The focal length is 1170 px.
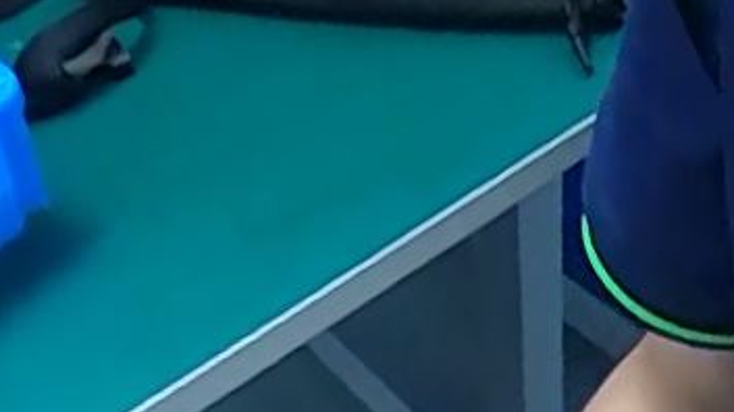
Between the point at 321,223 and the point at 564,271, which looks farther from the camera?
the point at 564,271

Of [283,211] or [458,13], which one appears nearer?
[283,211]

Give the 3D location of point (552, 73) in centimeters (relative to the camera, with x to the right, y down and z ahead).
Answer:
(8.3, -5.9, 52.6)

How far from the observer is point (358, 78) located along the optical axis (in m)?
0.540

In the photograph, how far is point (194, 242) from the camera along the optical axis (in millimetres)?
485

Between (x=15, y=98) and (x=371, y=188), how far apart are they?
14.6 centimetres

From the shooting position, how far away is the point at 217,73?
55.4 centimetres

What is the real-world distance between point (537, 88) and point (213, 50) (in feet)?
0.522

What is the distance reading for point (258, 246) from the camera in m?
0.468

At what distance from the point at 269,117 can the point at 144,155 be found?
0.059 meters

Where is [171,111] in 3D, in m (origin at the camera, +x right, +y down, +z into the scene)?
(-0.091, -0.044, 0.541)

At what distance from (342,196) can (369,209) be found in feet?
0.057

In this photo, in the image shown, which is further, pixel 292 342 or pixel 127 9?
pixel 127 9

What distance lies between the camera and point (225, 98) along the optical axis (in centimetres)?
54.1

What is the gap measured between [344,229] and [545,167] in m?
0.095

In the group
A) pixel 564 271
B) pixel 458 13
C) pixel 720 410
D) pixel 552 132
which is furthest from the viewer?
pixel 564 271

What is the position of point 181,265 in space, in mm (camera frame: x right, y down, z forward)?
(-75, 24, 471)

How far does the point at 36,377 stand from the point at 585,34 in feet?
0.940

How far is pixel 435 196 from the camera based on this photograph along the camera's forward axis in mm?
471

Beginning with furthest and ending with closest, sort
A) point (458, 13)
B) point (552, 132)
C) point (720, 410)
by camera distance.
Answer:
point (458, 13)
point (552, 132)
point (720, 410)

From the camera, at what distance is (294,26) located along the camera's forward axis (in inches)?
22.28

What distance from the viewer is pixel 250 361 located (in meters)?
0.442

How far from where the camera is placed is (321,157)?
1.659 feet
